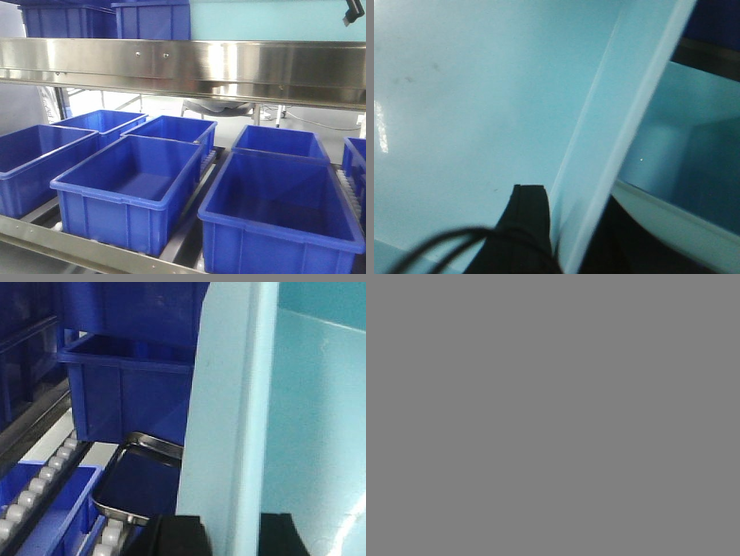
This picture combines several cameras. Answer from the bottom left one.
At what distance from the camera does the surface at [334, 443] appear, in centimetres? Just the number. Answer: 21.4
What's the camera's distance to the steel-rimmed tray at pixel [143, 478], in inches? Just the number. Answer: 31.1
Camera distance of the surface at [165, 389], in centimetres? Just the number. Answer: 85.7
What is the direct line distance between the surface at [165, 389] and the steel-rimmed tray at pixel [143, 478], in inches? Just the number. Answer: 6.8
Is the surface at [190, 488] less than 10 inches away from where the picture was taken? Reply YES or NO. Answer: YES
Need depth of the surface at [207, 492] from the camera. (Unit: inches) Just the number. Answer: 5.5
